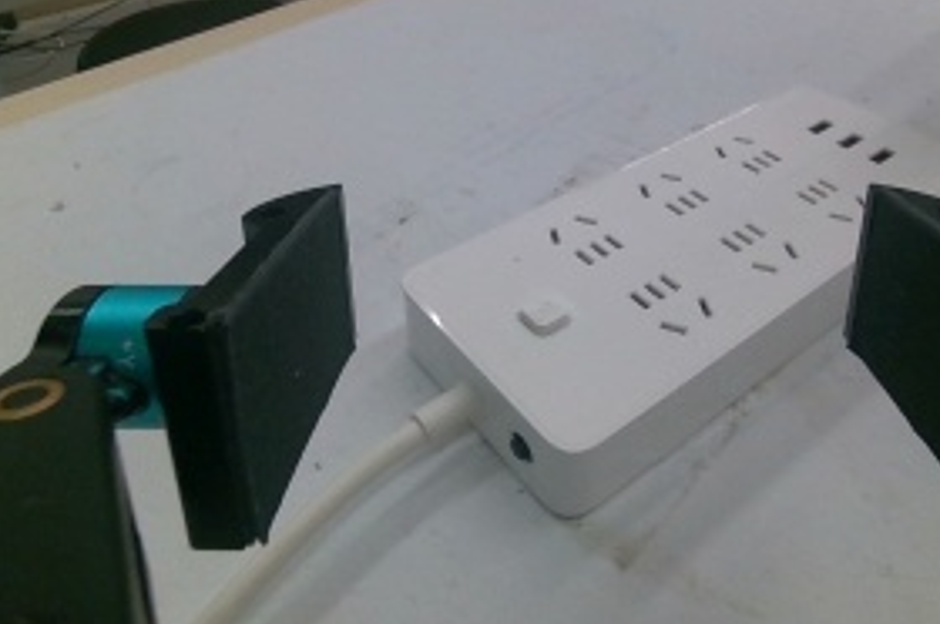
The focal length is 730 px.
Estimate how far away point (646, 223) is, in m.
0.250
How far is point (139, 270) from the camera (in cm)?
27.6
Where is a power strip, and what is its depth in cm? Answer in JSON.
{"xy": [619, 310], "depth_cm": 21.7}
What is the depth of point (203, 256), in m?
0.282
